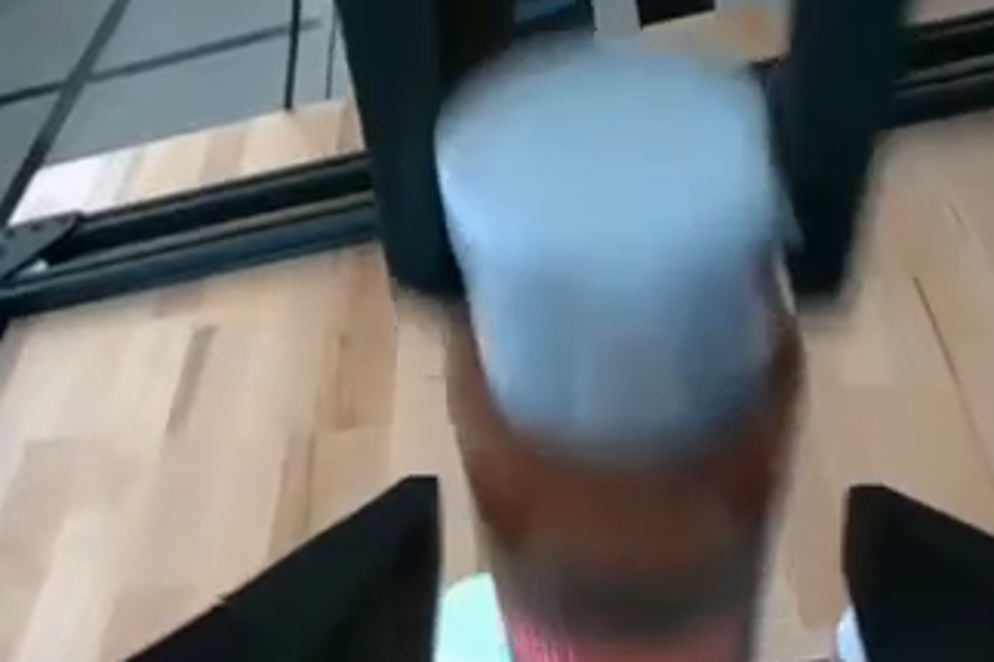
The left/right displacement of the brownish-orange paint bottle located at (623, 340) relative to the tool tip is 0.5 centimeters to the left.
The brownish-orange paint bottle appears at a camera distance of 6.9 centimeters.
